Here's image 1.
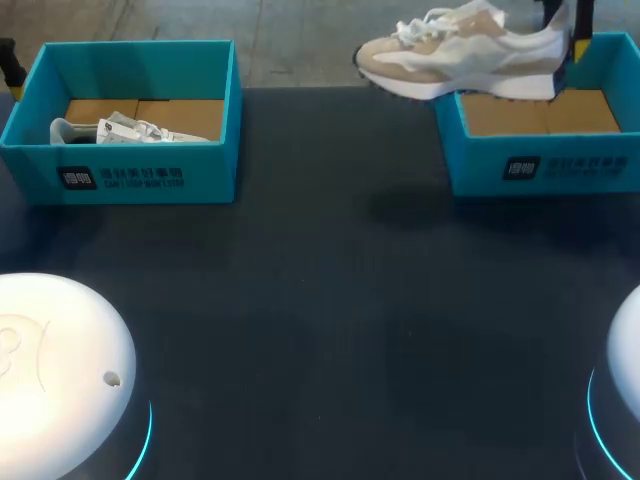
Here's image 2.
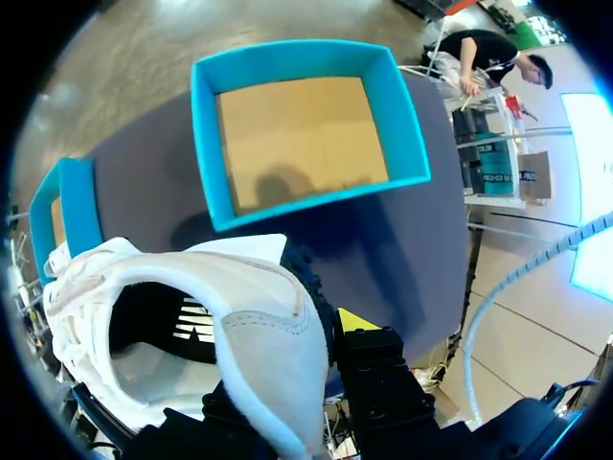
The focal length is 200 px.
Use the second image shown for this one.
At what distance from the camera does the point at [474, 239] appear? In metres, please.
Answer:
The depth is 1.640 metres.
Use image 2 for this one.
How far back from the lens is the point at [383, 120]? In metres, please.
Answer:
Roughly 0.387 metres.
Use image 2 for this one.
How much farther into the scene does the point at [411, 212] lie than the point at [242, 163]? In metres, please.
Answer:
Something like 0.118 metres.
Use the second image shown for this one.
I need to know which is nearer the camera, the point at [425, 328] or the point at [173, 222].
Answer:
It's the point at [173, 222].
